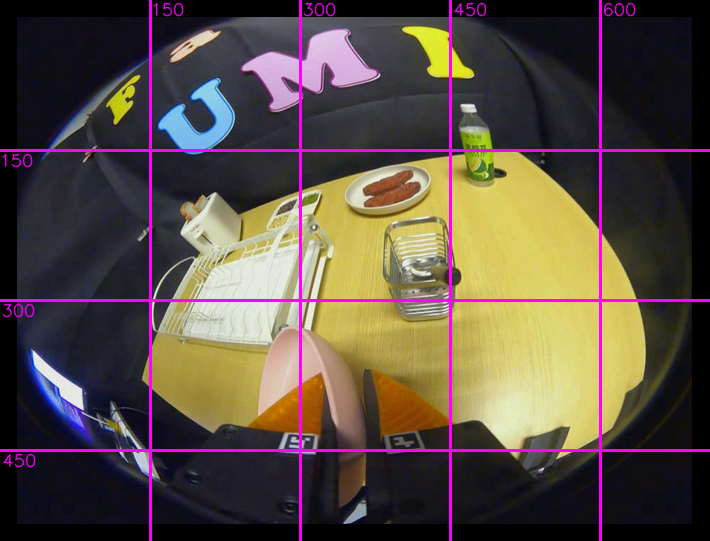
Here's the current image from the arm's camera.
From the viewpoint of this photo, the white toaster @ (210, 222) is 53cm away.
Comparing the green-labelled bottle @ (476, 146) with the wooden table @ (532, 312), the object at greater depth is the green-labelled bottle.
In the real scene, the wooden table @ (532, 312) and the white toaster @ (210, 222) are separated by 72cm, point to point.
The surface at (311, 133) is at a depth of 57cm.
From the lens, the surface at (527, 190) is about 36cm away.
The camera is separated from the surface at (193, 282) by 61cm.
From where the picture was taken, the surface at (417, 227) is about 39cm away.
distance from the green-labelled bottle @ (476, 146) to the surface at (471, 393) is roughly 45cm
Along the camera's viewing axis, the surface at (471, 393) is 19cm out.
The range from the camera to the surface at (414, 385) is 23cm.
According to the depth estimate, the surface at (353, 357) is 28cm from the camera.
